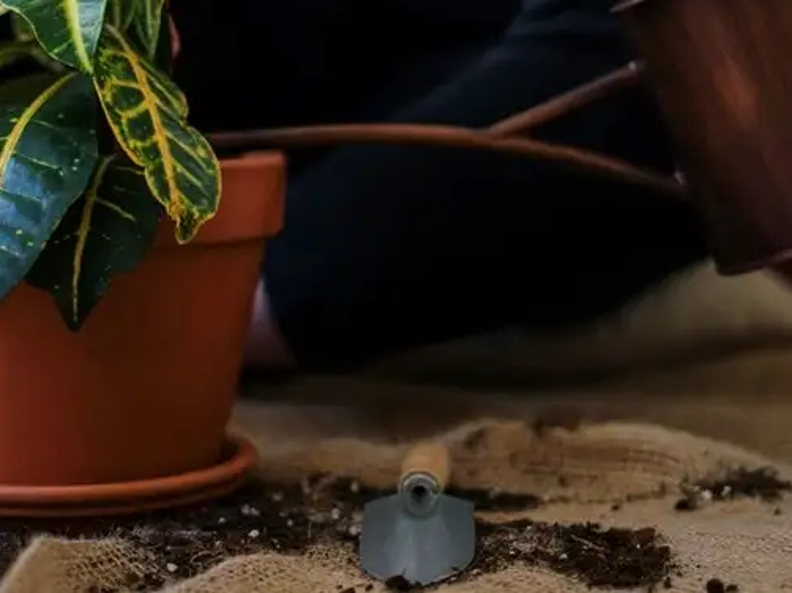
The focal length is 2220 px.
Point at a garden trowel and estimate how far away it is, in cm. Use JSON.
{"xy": [418, 524], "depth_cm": 97.9}
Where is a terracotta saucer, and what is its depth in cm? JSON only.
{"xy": [62, 502], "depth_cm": 100.6}
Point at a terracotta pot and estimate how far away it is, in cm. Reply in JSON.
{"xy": [128, 355], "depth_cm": 101.8}
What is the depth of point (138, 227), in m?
0.976
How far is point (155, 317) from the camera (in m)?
1.020
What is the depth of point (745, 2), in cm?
102.3
